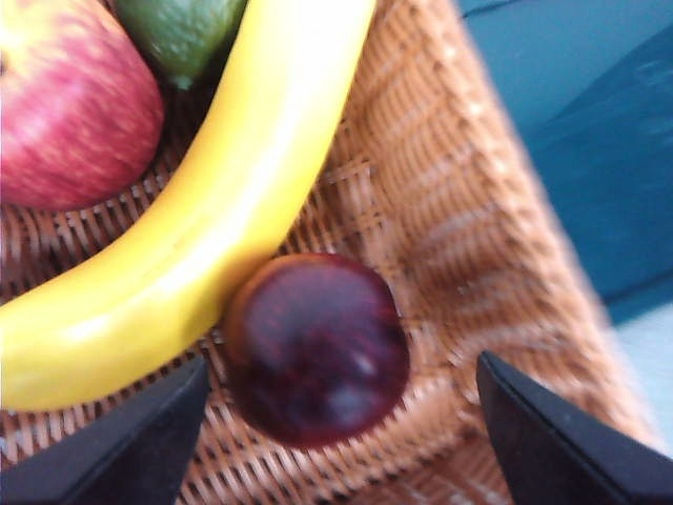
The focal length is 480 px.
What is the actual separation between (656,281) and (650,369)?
38 mm

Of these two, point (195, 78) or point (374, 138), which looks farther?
point (374, 138)

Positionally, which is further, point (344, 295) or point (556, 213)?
point (556, 213)

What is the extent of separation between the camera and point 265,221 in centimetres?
15.5

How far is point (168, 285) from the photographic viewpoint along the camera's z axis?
0.145 meters

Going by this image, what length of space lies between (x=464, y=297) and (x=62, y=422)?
14.9 centimetres

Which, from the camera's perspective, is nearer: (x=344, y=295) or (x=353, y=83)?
(x=344, y=295)

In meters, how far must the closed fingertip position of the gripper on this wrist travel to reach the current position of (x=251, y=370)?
0.031

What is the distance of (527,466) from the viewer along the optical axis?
9.6 centimetres

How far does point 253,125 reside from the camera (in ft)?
0.504

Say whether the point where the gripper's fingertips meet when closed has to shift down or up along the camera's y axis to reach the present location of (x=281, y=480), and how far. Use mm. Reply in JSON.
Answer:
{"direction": "down", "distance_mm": 56}

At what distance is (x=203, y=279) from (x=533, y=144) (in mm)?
156

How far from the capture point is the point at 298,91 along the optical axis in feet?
0.501

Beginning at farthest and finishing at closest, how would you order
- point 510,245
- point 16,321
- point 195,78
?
point 195,78 > point 510,245 > point 16,321

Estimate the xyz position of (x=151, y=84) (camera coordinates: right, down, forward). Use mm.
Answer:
(-64, -56, 158)

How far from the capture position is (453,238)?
0.172m

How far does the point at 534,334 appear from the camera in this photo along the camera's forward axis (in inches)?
5.98

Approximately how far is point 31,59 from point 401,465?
0.181 meters

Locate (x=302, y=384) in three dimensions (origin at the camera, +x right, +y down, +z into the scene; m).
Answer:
(-0.011, 0.036, 0.129)

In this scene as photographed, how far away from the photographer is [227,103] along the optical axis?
16.1 centimetres

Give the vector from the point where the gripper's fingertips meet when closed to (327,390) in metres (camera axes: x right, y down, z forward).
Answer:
(-0.006, 0.007, 0.005)

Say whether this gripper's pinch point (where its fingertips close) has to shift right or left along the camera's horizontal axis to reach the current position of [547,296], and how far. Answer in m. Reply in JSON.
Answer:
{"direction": "right", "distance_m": 0.060}

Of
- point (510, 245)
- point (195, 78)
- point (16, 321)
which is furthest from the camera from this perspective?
point (195, 78)

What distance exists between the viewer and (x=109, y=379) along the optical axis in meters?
0.141

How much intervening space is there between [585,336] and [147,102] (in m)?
0.154

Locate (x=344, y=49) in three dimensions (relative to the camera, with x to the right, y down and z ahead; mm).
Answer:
(0, -67, 157)

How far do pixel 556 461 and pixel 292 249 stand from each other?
0.134 metres
